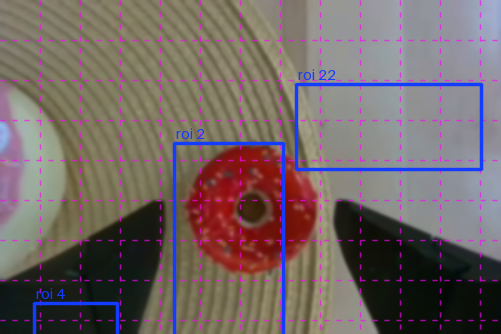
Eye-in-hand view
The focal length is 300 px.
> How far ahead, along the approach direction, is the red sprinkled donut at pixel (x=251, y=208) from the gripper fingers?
Approximately 0.006 m.
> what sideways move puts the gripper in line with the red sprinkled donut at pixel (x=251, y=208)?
Left 0.002 m.
